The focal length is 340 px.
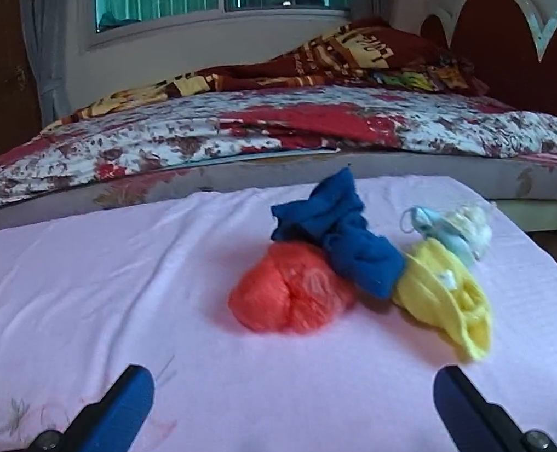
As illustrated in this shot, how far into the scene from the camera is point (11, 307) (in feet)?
0.96

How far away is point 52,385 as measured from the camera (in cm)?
20.7

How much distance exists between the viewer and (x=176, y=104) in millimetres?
976

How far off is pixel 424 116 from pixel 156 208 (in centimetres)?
54.9

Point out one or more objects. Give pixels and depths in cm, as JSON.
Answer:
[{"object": "white bag", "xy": [472, 221], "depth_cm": 28.4}, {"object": "yellow cloth", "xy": [451, 301], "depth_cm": 21.6}, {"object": "blue cloth", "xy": [349, 238], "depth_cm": 25.6}, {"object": "red plastic bag", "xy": [288, 290], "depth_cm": 25.3}, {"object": "pink-sheeted table", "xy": [81, 282], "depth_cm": 33.2}, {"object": "bed", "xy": [300, 135], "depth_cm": 57.2}]

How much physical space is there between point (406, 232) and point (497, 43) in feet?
4.41

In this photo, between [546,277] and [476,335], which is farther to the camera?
[546,277]

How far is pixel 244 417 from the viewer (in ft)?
0.63

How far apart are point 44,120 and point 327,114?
187.0cm

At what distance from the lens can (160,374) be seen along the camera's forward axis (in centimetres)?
22.5

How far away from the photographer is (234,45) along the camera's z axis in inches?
69.45

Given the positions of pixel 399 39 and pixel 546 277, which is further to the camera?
pixel 399 39

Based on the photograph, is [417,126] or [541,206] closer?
[417,126]

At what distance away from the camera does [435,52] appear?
1231mm

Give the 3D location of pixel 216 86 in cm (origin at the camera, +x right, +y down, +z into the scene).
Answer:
(-25.0, -56.7, 125.2)

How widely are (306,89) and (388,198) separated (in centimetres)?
74.4

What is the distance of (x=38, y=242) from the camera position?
1.410ft

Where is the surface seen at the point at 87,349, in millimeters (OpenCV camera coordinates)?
(-170, 102, 245)
